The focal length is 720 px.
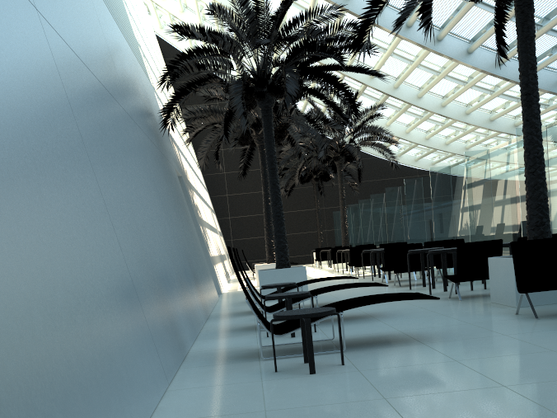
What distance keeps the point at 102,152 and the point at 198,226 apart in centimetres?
1237

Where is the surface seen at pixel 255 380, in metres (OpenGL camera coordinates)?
(-0.19, -1.43, -5.91)

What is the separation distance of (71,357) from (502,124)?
87.4ft

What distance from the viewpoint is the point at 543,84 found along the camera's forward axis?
72.2 feet

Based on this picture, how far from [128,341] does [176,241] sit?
21.2ft

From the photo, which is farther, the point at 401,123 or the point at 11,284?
the point at 401,123

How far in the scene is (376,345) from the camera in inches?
286

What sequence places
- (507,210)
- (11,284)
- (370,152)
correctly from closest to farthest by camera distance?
(11,284) → (507,210) → (370,152)

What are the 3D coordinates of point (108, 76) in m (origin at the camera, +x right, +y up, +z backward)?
(-2.24, 1.71, -9.85)

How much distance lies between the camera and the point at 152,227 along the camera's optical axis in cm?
887

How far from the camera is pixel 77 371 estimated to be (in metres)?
3.54

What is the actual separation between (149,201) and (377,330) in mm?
3419

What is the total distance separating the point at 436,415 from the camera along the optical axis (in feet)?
13.7

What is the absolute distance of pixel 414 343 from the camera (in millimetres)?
7137

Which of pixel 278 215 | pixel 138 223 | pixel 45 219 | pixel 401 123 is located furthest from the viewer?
pixel 401 123

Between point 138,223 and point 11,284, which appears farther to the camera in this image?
point 138,223

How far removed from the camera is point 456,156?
37384mm

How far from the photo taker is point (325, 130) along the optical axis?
2833cm

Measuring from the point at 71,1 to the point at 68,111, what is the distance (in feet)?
10.6

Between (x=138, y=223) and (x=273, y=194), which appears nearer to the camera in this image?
(x=138, y=223)

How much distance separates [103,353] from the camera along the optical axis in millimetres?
4190

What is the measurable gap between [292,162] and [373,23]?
1743 cm

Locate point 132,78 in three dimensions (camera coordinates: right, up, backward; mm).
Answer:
(-2698, 2352, -13785)
